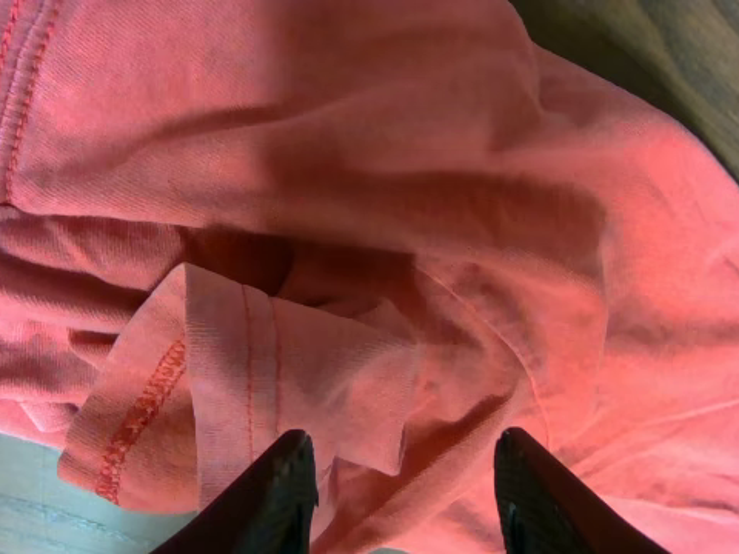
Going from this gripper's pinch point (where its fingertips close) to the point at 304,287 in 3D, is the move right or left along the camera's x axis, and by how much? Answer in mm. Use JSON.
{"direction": "left", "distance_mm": 26}

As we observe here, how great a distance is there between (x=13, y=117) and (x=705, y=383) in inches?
10.17

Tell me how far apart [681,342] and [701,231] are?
1.91 inches

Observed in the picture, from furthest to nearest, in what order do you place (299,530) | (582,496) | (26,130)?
(26,130)
(299,530)
(582,496)

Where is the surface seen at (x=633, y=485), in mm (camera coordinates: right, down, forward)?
(126, 100, 229)

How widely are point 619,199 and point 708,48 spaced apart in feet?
0.181

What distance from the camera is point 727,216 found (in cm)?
17.0

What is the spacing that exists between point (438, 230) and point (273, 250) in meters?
0.051

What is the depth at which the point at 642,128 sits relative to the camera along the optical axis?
0.151 m

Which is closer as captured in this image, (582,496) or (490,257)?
(582,496)

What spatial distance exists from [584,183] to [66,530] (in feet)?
0.781

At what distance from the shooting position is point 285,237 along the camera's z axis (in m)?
0.155

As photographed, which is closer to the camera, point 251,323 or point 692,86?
point 251,323

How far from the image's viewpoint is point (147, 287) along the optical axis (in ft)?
0.492

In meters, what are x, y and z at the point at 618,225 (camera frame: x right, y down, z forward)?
(0.086, -0.018, 0.167)

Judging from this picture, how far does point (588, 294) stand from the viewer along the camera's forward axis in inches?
6.59

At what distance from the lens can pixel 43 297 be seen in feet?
0.474

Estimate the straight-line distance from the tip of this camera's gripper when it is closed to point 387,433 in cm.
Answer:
7.3

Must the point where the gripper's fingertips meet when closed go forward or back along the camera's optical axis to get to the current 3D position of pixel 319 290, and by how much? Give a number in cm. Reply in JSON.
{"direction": "forward", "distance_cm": 6.4}

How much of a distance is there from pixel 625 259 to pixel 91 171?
171mm

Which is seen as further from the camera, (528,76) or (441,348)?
(441,348)

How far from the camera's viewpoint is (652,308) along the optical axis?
0.186 m

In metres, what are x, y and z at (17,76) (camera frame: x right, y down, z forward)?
(-0.085, -0.049, 0.127)

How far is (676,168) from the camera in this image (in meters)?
0.160

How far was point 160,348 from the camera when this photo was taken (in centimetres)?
14.0

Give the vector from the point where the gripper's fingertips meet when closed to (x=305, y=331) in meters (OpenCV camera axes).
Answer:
(-0.023, -0.019, 0.045)

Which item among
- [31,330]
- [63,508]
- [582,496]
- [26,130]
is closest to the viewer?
[582,496]
